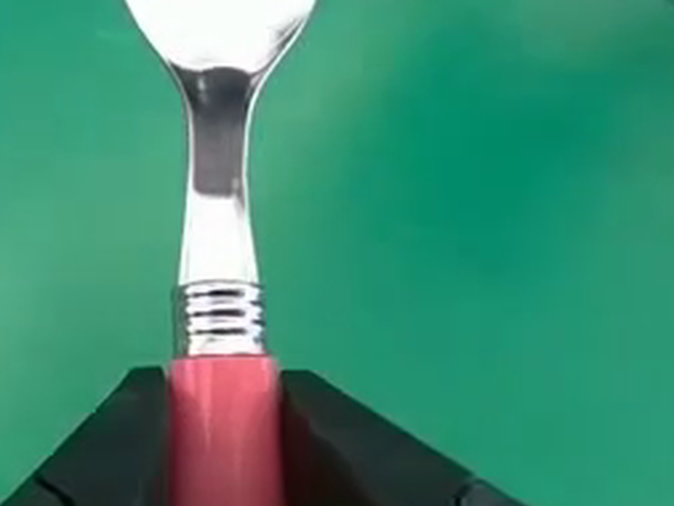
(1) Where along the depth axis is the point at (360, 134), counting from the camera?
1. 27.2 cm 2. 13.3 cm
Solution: 1
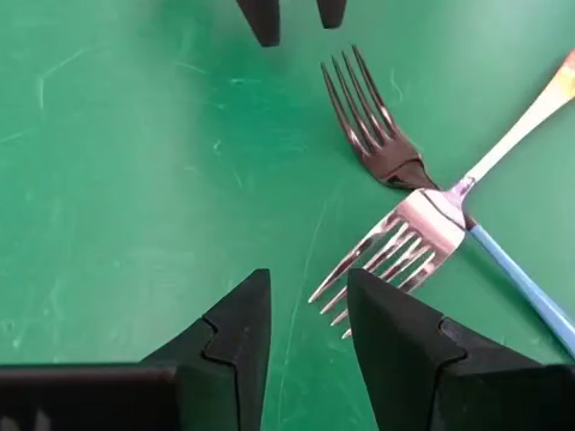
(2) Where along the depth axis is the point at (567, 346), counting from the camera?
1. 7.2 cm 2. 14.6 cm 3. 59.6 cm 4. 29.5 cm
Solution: 2
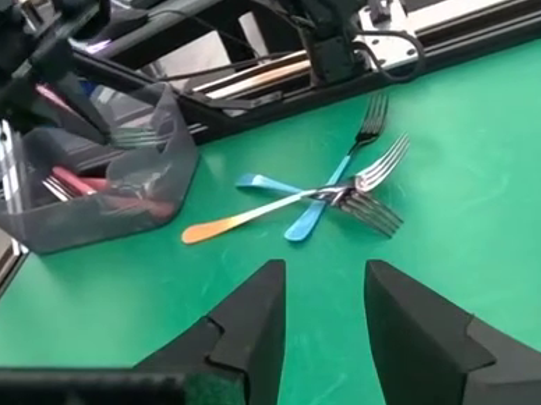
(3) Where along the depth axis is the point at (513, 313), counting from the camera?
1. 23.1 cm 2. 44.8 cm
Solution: 1
